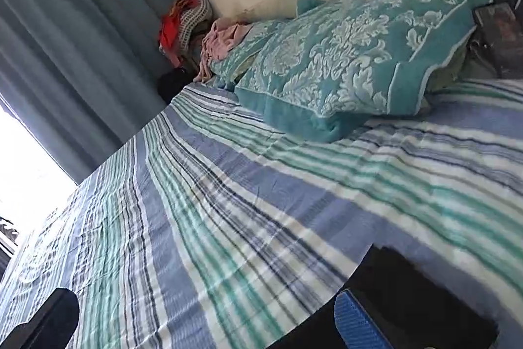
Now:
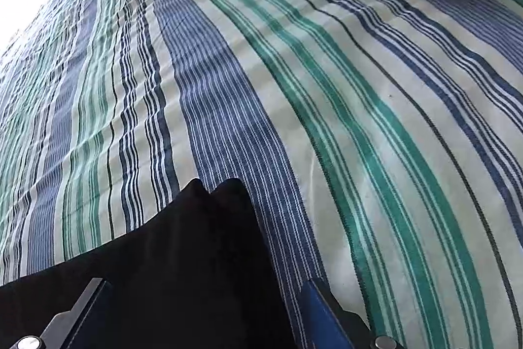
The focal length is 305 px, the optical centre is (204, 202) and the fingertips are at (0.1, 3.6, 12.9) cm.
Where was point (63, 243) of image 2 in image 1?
out of view
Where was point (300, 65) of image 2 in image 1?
[384, 186]
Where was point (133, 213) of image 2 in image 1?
[310, 303]
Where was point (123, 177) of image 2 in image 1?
[287, 286]
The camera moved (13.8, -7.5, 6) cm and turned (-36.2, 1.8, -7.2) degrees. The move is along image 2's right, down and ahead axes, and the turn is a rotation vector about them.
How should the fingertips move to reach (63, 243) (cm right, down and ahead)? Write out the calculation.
In image 1: out of view, so can't triangulate
Depth by eye ~ 24.6 cm
Right of the camera ~ -12.4 cm
Down from the camera ~ 3.6 cm
From the fingertips = (right, down, depth) - fingertips = (-12.4, 3.6, 24.6) - (0.1, 3.6, 12.9) = (-12.5, 0.0, 11.7) cm
Between the fingers? no
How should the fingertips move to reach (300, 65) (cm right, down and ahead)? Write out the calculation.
In image 1: (384, 186)
Lens distortion: too large to triangulate
Depth by eye ~ 18.0 cm
Right of the camera ~ 6.4 cm
Down from the camera ~ -9.0 cm
From the fingertips = (right, down, depth) - fingertips = (6.4, -9.0, 18.0) - (0.1, 3.6, 12.9) = (6.3, -12.6, 5.1) cm
Between the fingers? no
